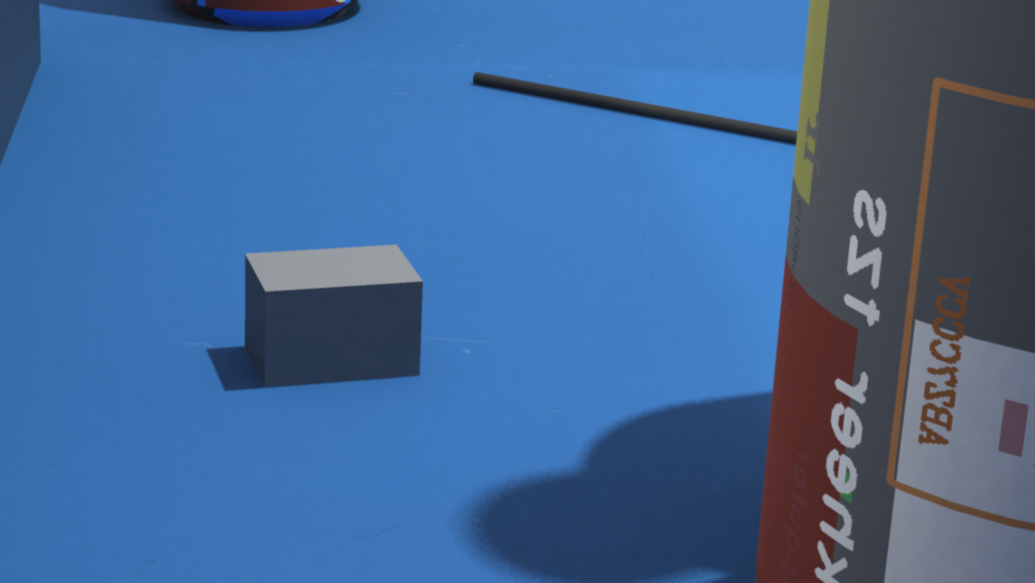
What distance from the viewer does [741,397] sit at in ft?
1.318

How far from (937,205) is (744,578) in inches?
3.70

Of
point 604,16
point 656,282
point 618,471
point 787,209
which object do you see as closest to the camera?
point 618,471

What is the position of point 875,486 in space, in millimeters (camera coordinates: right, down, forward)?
(44, 24, 279)

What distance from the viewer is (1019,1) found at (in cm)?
24.9

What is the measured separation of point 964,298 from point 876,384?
0.060 feet

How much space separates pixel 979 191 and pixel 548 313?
0.184m

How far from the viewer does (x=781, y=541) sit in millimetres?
301

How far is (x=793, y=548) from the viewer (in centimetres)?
29.7

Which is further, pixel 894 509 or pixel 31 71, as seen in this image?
pixel 31 71

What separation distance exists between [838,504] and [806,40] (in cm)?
6.0

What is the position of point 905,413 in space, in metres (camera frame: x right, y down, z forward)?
(0.047, 0.015, 0.273)

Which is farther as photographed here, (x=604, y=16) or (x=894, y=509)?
(x=604, y=16)

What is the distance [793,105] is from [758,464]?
218mm

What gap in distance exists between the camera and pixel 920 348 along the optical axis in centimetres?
26.9

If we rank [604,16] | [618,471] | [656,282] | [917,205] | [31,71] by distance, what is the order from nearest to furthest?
[917,205] < [618,471] < [656,282] < [31,71] < [604,16]

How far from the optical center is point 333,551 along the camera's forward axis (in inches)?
13.40

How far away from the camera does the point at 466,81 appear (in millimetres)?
585

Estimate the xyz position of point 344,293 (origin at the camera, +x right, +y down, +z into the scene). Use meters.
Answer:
(-0.030, 0.000, 0.394)

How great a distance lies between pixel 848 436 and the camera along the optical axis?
28.2cm

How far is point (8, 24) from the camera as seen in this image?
516mm
